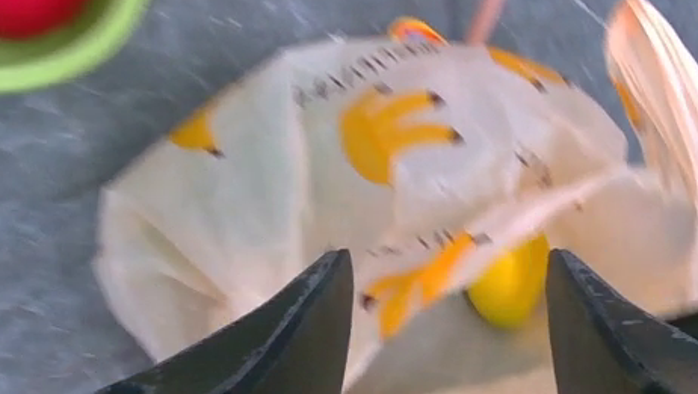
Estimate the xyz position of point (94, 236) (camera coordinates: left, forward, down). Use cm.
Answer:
(12.2, 34.5, 1.9)

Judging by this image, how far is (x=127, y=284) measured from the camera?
297 millimetres

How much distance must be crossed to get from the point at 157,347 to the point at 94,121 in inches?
5.01

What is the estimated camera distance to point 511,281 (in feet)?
1.25

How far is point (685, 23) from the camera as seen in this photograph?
0.58 meters

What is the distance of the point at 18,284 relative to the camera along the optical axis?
32.9 cm

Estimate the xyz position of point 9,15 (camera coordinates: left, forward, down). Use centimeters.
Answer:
(13.9, 29.6, -7.6)

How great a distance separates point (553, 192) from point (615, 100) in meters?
0.28

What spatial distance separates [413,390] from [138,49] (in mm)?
246

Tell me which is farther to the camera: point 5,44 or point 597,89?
point 597,89

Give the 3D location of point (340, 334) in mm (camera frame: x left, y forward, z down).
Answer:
(1, 128, 26)

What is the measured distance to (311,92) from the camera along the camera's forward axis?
0.33m

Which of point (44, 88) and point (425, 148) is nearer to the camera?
point (425, 148)

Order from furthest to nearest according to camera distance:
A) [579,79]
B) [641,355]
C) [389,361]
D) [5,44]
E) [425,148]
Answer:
[579,79]
[389,361]
[5,44]
[425,148]
[641,355]

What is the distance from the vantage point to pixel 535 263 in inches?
14.86

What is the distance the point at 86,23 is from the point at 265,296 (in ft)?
0.49

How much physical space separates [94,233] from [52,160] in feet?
0.13

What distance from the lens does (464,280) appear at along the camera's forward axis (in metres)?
0.27

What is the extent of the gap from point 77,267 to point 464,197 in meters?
0.19

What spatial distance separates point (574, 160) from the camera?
1.019 feet

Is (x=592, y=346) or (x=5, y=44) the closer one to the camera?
(x=592, y=346)

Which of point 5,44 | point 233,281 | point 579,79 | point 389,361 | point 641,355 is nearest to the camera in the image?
point 641,355

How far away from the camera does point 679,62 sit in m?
0.27
